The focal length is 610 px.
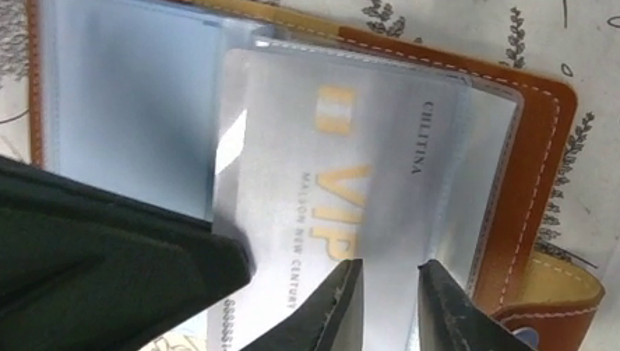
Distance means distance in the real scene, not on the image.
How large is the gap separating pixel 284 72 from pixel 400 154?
32 millimetres

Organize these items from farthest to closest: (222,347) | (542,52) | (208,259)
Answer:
1. (222,347)
2. (208,259)
3. (542,52)

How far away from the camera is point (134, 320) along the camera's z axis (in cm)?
14.6

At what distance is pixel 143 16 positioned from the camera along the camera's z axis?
17.1cm

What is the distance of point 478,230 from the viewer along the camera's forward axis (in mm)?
141

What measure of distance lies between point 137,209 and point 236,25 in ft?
0.169

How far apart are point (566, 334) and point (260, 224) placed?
0.267 ft

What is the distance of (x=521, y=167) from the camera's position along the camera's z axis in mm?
136

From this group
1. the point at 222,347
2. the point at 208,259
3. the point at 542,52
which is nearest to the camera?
the point at 542,52

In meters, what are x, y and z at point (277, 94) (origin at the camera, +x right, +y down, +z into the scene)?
(-0.007, -0.018, 0.142)

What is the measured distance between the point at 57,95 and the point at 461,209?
0.423 feet

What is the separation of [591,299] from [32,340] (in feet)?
0.418

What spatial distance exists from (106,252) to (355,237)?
0.057 metres

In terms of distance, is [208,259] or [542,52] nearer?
[542,52]

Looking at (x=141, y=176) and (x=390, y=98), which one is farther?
(x=141, y=176)

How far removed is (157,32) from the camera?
0.556 ft

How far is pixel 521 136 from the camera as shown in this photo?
0.442ft

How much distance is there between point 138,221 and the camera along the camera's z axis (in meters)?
0.142

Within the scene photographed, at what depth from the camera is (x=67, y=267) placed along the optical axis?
0.137 metres

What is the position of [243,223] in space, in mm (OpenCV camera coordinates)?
(-16, 12, 156)

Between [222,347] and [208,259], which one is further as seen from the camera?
[222,347]

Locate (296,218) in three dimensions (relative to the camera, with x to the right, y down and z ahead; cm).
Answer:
(-0.3, 1.1, 15.2)

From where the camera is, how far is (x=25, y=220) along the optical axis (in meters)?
0.130
